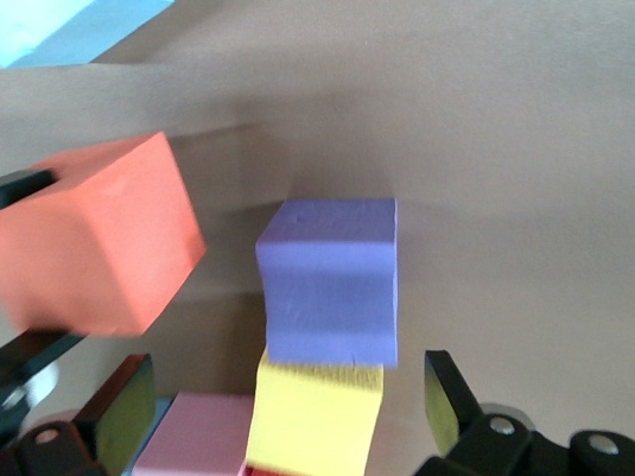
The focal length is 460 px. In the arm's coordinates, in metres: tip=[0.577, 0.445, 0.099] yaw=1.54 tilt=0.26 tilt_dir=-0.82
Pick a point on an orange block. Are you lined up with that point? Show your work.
Orange block: at (86, 233)
Spot straight below the gripper: (306, 314)
Gap right in the picture ≈ -0.082 m
Gap up in the picture ≈ 0.039 m
Picture right, in the arm's axes = (cos(yaw), sin(yaw)) = (cos(1.54), sin(1.54)) = (0.031, 1.000)
Picture up, in the arm's axes = (-sin(yaw), cos(yaw)) = (-1.000, 0.031)
Move = gap right * picture right + gap up * picture up = -0.082 * (0.031, 1.000) + 0.039 * (-1.000, 0.031) = (-0.042, -0.081) m
New position = tip + move = (0.577, 0.445) + (-0.042, -0.081) = (0.535, 0.364) m
Distance to move = sqrt((-0.042)^2 + (-0.081)^2) = 0.091 m
Lined up (within 0.02 m)? 0.091 >= 0.02, so no
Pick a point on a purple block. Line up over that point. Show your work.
Purple block: at (329, 280)
Spot straight below the gripper: (306, 314)
Gap right in the picture ≈ 0.010 m
Gap up in the picture ≈ 0.016 m
Picture right, in the arm's axes = (cos(yaw), sin(yaw)) = (cos(1.54), sin(1.54)) = (0.031, 1.000)
Picture up, in the arm's axes = (-sin(yaw), cos(yaw)) = (-1.000, 0.031)
Move = gap right * picture right + gap up * picture up = 0.010 * (0.031, 1.000) + 0.016 * (-1.000, 0.031) = (-0.016, 0.010) m
New position = tip + move = (0.577, 0.445) + (-0.016, 0.010) = (0.561, 0.455) m
Distance to move = sqrt((-0.016)^2 + 0.010^2) = 0.019 m
Lined up before moving (within 0.02 m)? 0.019 < 0.02, so yes
